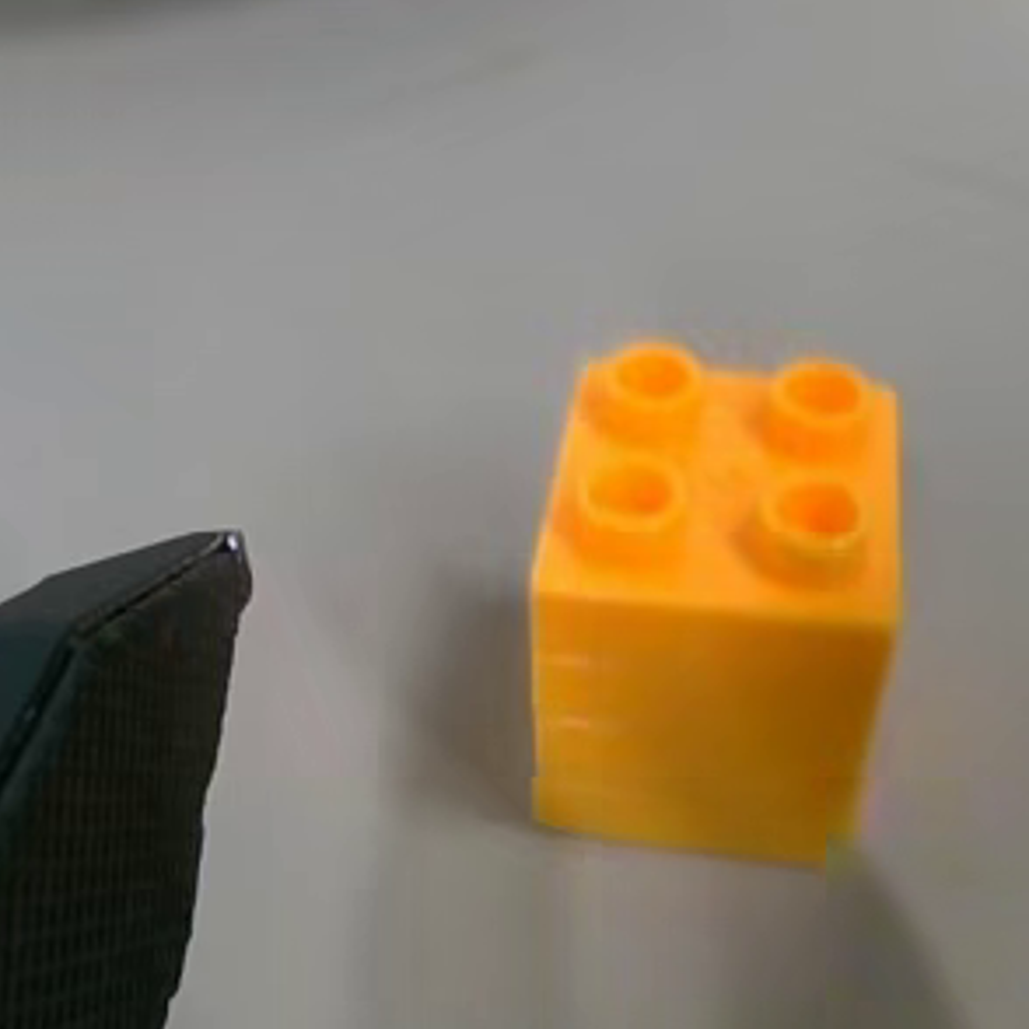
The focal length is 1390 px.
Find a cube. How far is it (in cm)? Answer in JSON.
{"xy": [715, 600], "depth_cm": 11.5}
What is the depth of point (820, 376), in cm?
13.2
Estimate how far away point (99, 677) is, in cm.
7.5
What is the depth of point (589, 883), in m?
0.13
